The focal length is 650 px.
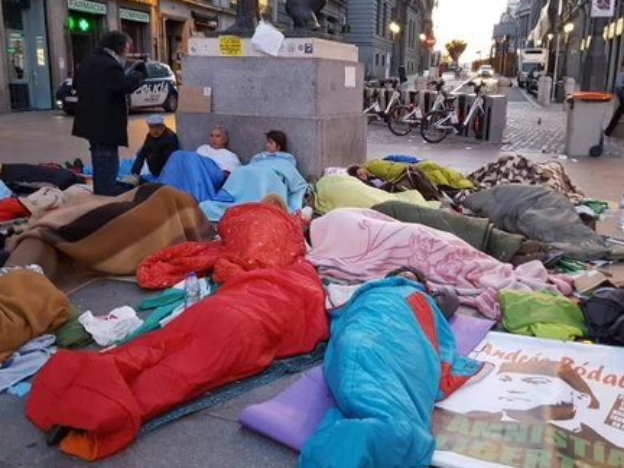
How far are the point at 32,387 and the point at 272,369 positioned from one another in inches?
40.5

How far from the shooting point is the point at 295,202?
633 centimetres

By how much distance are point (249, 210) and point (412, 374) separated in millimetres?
2503

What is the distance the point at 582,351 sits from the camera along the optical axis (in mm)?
3235

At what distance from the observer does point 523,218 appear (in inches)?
211

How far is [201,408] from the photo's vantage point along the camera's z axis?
9.10 feet

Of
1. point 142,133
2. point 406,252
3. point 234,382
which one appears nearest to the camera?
point 234,382

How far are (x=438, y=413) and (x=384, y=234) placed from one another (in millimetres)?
2073

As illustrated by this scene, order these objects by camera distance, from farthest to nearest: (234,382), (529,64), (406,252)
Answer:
(529,64) → (406,252) → (234,382)

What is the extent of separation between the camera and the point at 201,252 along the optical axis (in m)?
4.61

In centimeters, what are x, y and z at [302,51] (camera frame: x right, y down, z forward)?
(-10, -196, 695)

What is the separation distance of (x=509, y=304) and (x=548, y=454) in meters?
1.44

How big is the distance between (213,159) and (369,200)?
6.31ft

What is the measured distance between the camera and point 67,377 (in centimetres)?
254

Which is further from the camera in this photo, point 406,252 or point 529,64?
point 529,64

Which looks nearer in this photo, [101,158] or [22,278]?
[22,278]

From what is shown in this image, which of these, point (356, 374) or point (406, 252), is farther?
point (406, 252)

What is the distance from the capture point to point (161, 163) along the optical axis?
7.15 metres

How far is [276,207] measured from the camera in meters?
4.94

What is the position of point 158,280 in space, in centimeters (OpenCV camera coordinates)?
(-99, 30, 426)

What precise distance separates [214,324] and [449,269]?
2012mm

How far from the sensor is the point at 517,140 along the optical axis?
44.7 feet

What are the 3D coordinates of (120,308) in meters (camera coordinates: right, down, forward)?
(-1.10, 0.43, 3.81)
